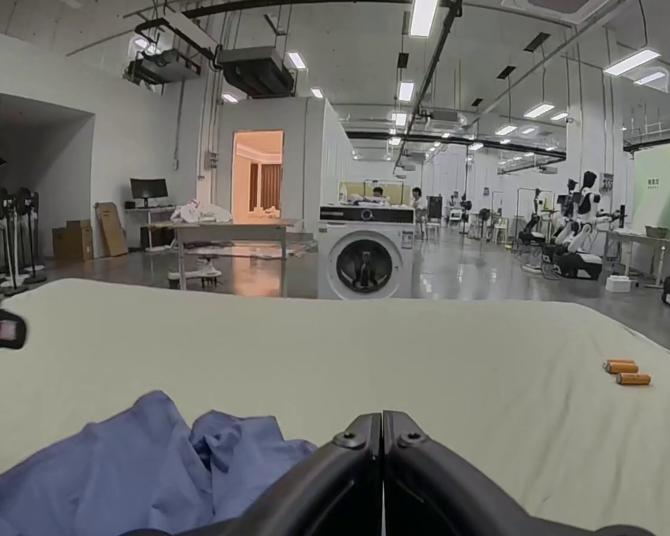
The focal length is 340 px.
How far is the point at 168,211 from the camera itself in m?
6.11

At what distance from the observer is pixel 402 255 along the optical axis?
79.99 inches

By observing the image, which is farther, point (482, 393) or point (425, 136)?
point (425, 136)

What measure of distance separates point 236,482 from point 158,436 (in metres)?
0.14

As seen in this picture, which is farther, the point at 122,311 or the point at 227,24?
the point at 227,24

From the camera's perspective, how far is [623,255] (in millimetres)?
4784

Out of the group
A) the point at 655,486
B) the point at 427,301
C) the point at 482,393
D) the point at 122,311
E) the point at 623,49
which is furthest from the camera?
the point at 623,49

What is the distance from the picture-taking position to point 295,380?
0.55m

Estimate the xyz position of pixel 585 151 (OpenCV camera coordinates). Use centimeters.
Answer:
(487.2, -237.0, 525.5)

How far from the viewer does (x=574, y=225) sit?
408.4 cm

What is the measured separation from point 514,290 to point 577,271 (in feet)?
4.59

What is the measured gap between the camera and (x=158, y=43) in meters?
4.83

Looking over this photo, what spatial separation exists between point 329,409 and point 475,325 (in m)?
0.49

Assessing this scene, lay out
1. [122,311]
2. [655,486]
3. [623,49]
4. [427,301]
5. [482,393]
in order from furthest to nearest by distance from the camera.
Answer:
1. [623,49]
2. [427,301]
3. [122,311]
4. [482,393]
5. [655,486]

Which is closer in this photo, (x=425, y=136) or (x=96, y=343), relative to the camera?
(x=96, y=343)

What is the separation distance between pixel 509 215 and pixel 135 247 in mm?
7875

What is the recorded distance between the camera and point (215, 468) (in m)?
0.33

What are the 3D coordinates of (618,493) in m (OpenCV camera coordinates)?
(0.299, 0.255, 0.229)

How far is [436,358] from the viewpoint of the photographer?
619 mm

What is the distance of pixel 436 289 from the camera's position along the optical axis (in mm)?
3479

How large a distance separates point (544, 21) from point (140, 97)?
8.24 meters

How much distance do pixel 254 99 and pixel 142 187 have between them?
9.772ft

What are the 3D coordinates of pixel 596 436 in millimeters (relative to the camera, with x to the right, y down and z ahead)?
(347, 235, 333)
